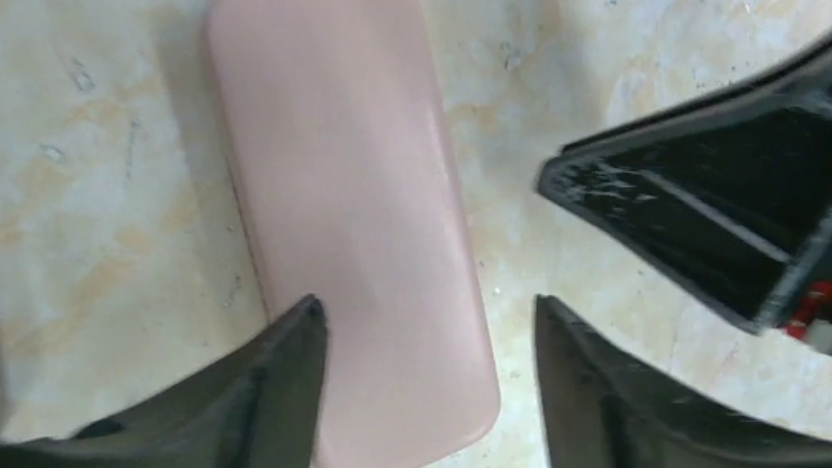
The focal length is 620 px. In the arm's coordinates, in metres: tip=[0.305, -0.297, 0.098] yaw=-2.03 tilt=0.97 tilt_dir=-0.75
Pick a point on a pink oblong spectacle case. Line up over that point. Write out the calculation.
Pink oblong spectacle case: pixel (343, 161)
Spot straight below the gripper: (370, 298)
Gap right in the image ≈ -0.010 m
Gap up in the image ≈ 0.043 m
Image right, in the arm's axes = (cos(yaw), sin(yaw)) = (cos(-2.03), sin(-2.03)) = (-0.443, -0.896)
Image up, in the arm's axes = (-sin(yaw), cos(yaw)) = (0.896, -0.443)
Move = gap right * image right + gap up * image up = -0.010 * (-0.443, -0.896) + 0.043 * (0.896, -0.443) = (0.043, -0.010) m
New position = tip + move = (0.305, -0.297) + (0.043, -0.010) = (0.348, -0.307) m
Length of the move = sqrt(0.043^2 + (-0.010)^2) = 0.044 m
Lined up before moving (within 0.02 m)? 0.044 >= 0.02, so no
